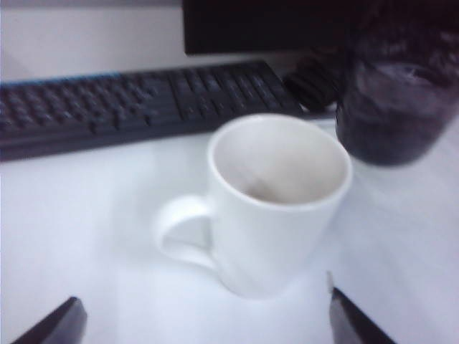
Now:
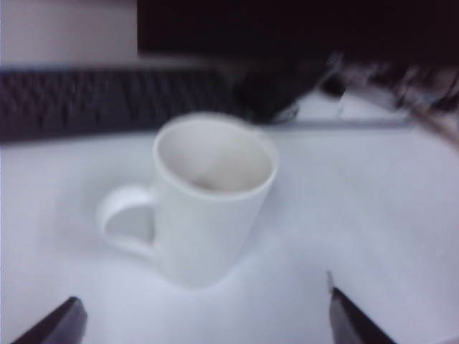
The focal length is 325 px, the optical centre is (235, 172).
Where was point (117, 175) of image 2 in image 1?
[169, 179]
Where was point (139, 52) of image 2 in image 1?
[186, 51]
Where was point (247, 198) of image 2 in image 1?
[318, 208]
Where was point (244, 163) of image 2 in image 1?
[308, 163]
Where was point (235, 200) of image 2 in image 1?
[305, 210]
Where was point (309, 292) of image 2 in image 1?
[387, 306]
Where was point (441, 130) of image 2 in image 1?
out of view
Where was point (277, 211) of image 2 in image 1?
[342, 213]
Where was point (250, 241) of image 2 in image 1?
[314, 248]
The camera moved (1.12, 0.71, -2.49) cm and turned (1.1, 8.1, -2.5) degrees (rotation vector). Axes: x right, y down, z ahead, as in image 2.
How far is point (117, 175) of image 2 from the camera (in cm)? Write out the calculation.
In image 1: (169, 179)
Lens distortion: small
Without the rotation = (169, 179) rotated by (-1.1, -8.1, 2.5) degrees = (119, 182)
Shift in y = 182 - 175 = 7 px, too small to triangulate
Estimated depth ≈ 35.3 cm
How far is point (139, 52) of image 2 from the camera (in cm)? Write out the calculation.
In image 1: (186, 51)
Lens distortion: small
Without the rotation = (186, 51) rotated by (-1.1, -8.1, 2.5) degrees = (144, 51)
Shift in x = 144 - 139 = 5 px, too small to triangulate
Estimated depth ≈ 38.0 cm
